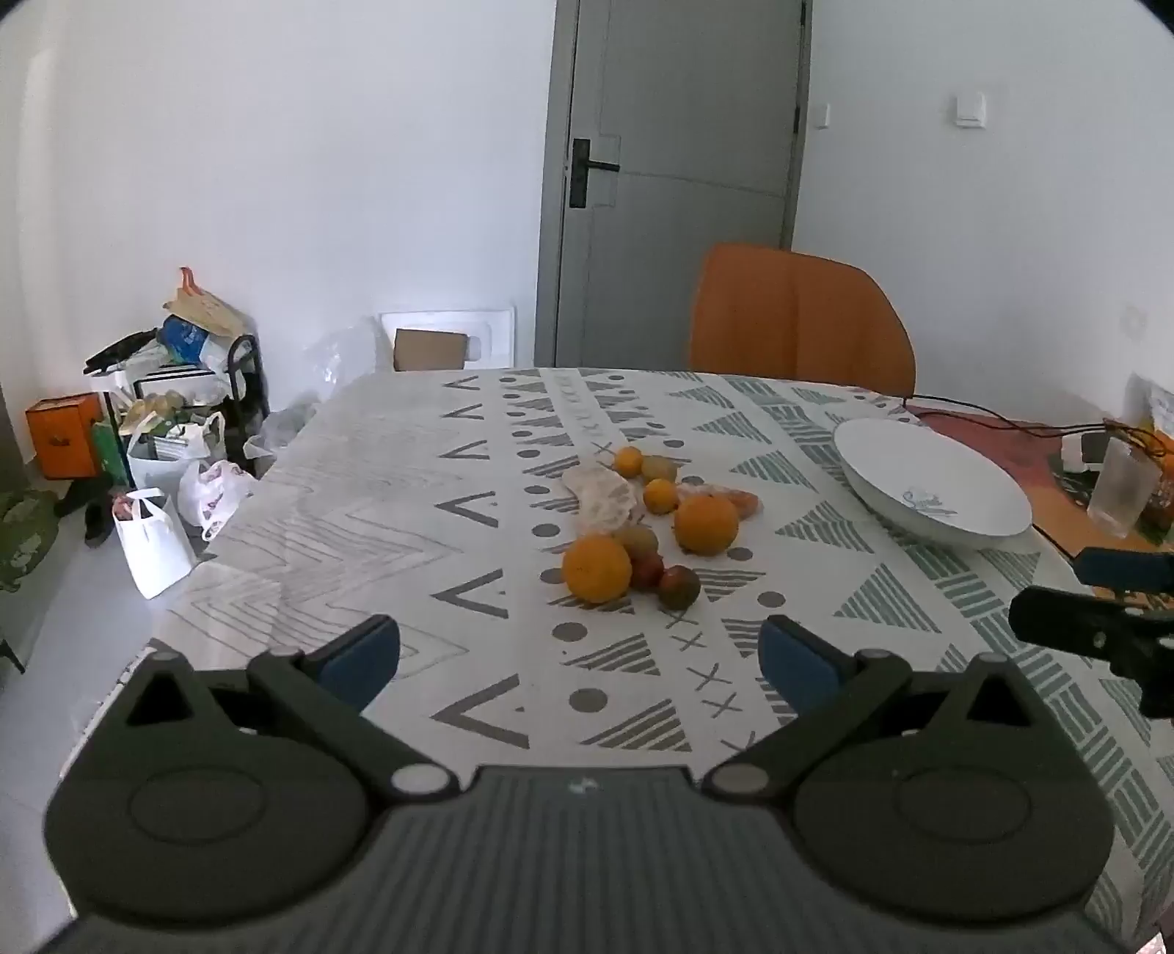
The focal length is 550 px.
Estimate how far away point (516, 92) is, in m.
1.373
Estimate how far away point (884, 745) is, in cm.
6.0
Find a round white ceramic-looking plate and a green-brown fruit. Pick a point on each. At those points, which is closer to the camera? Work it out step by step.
Round white ceramic-looking plate: at (915, 475), depth ≈ 46.2 cm
Green-brown fruit: at (679, 591), depth ≈ 29.9 cm
Compare the depths: 29.9 < 46.2
Answer: green-brown fruit
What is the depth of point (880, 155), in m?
1.158
